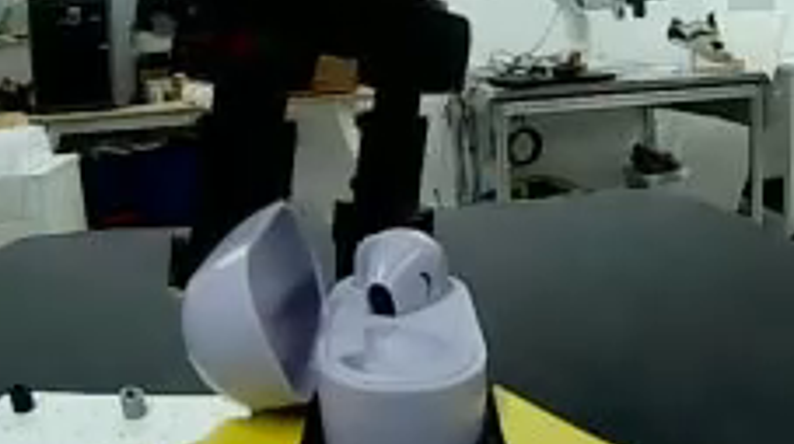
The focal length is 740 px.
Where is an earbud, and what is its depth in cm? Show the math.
Position in the image: (400, 267)
Opposite edges: (360, 289), (442, 249)
Size in pixels = √((442 - 360)² + (289 - 249)²) = 91 px
Physical size ≈ 1.4 cm
Depth = focal length · physical size / size in pixels = 740 · 1.4 / 91 = 11.4 cm
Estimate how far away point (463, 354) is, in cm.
10.4
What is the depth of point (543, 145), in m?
3.084
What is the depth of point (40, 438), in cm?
27.3
